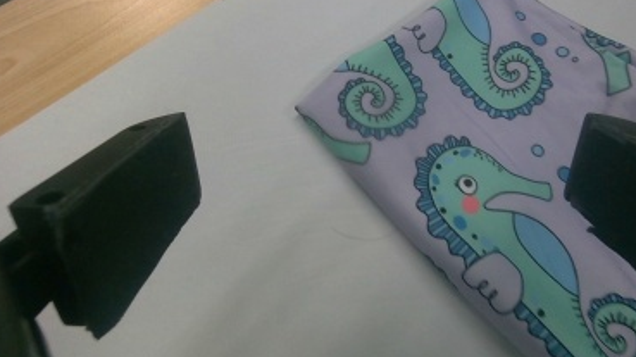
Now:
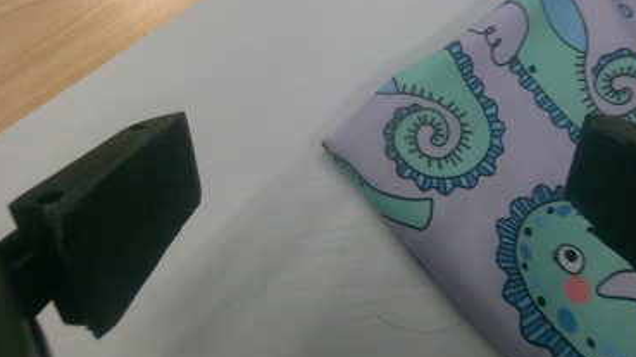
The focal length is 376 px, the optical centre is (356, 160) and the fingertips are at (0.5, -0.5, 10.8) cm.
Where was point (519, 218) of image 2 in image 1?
[433, 157]
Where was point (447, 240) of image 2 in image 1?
[380, 172]
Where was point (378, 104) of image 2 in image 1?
[335, 78]
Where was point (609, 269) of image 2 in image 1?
[494, 192]
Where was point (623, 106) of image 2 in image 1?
[513, 82]
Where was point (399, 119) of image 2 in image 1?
[348, 89]
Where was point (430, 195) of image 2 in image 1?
[369, 140]
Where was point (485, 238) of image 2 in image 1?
[407, 170]
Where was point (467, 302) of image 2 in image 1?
[394, 214]
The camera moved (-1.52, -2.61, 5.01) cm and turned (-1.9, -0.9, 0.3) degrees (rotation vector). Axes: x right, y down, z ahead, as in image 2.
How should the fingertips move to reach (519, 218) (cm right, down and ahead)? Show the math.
In image 1: (433, 157)
Lens distortion: small
With the camera's turn undone = (433, 157) rotated by (1.9, 0.9, -0.3) degrees = (439, 144)
Parallax in x = 439 - 519 = -80 px
Pixels from centre = 439 - 356 = 83 px
Depth = (focal length × move right - pixels from centre × move ahead) / parallax = (376 × (-1.52) - 83 × 5.01) / (-80) = (-571.52 - 415.83) / (-80) = -987.35 / (-80) = 12.3 cm
Right of the camera = (x - centre x) × depth / focal length = (519 - 356) × 12.3 / 376 = 5.3 cm
Down from the camera = (y - centre y) × depth / focal length = (218 - 160) × 12.3 / 376 = 1.9 cm
From the fingertips = (right, down, depth) - fingertips = (5.3, 1.9, 12.3) - (0.5, -0.5, 10.8) = (4.8, 2.4, 1.5) cm
Is that point where the fingertips would close? no
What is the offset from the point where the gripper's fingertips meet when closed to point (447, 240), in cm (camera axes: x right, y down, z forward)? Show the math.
In image 1: (380, 172)
Lens distortion: small
With the camera's turn undone = (380, 172) rotated by (1.9, 0.9, -0.3) degrees = (386, 159)
Parallax in y = 159 - 240 = -81 px
Pixels from centre = 159 - 160 = -1 px
Depth = (focal length × move down - pixels from centre × move ahead) / parallax = (376 × (-2.61) - (-1) × 5.01) / (-81) = (-981.36 - (-5.01)) / (-81) = -976.35 / (-81) = 12.1 cm
Right of the camera = (x - centre x) × depth / focal length = (447 - 356) × 12.1 / 376 = 2.9 cm
Down from the camera = (y - centre y) × depth / focal length = (240 - 160) × 12.1 / 376 = 2.6 cm
From the fingertips = (right, down, depth) - fingertips = (2.9, 2.6, 12.1) - (0.5, -0.5, 10.8) = (2.4, 3.1, 1.3) cm
Is that point where the fingertips would close? no
